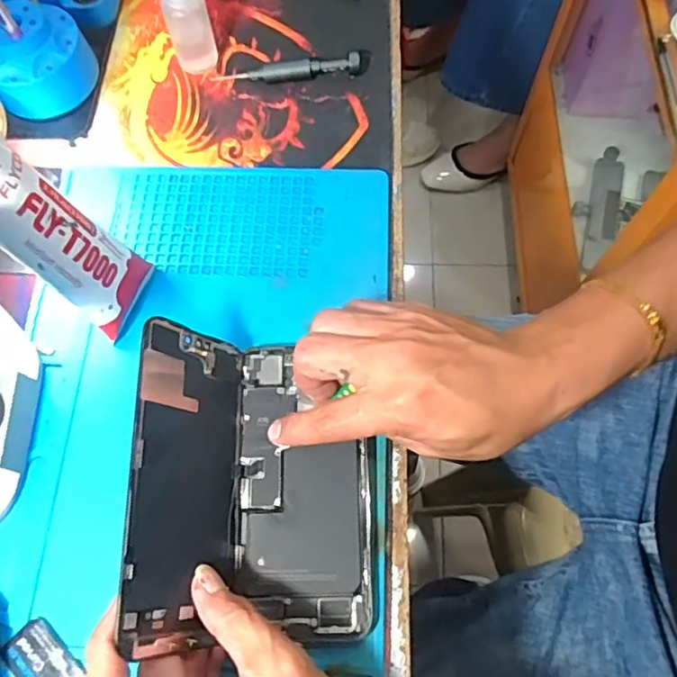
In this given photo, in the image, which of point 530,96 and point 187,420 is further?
point 530,96

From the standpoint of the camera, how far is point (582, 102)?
90.9 centimetres

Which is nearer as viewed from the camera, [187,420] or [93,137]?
[187,420]

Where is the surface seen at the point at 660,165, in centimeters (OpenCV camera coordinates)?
(47.5, -25.6, 86.6)

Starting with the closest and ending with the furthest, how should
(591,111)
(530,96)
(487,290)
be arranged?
1. (591,111)
2. (530,96)
3. (487,290)

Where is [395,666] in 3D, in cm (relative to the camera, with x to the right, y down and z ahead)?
(3.0, 17.1, 30.6)

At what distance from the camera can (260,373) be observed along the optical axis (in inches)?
13.83

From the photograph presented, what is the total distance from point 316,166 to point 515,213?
88.9 cm

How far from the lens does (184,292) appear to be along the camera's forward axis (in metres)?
0.384

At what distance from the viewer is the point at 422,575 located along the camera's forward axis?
40.20 inches

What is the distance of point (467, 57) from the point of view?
39.94 inches

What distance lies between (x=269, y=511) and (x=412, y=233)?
96.3cm

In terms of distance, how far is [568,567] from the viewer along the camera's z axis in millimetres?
509

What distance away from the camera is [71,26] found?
41.7cm

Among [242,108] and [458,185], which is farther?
[458,185]

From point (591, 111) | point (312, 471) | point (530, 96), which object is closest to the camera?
point (312, 471)

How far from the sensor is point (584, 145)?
920 mm

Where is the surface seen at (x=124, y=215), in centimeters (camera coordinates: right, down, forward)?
(-14.8, -8.5, 40.6)

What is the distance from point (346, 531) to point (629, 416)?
28.0 cm

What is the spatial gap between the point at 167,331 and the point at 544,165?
3.335ft

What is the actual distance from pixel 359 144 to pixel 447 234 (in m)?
0.820

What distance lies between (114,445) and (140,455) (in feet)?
0.303

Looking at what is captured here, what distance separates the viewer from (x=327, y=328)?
1.018 ft
